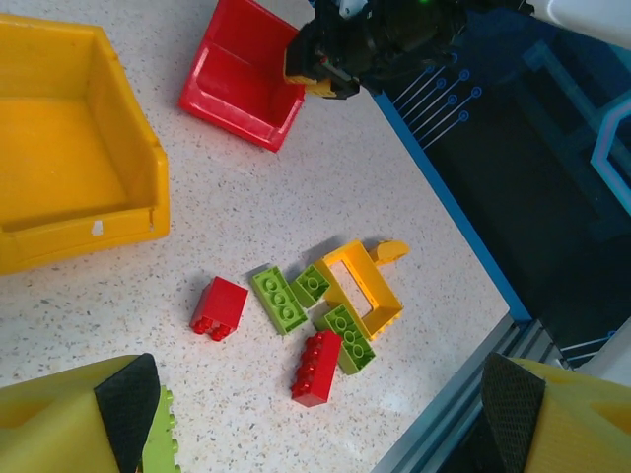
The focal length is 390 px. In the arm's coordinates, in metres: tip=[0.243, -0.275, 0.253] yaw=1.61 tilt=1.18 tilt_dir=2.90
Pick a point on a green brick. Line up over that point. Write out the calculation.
Green brick: at (163, 439)
Where the gripper would land: (120, 456)
Error right in the image ≈ 0.017 m
Error up in the image ≈ 0.008 m
Image right, in the arm's axes = (cos(yaw), sin(yaw)) = (cos(1.61), sin(1.61)) = (-0.039, 0.999)
Image up, in the arm's axes = (-sin(yaw), cos(yaw)) = (-0.999, -0.039)
Move = error right × image right + error up × image up = 0.017 × (-0.039, 0.999) + 0.008 × (-0.999, -0.039) = (-0.009, 0.017) m
New position = tip + move = (0.243, -0.275) + (-0.009, 0.017) = (0.234, -0.258) m
Distance to move = √((-0.009)² + 0.017²) = 0.019 m
Already lined up (within 0.02 m)? 0.019 < 0.02, so yes
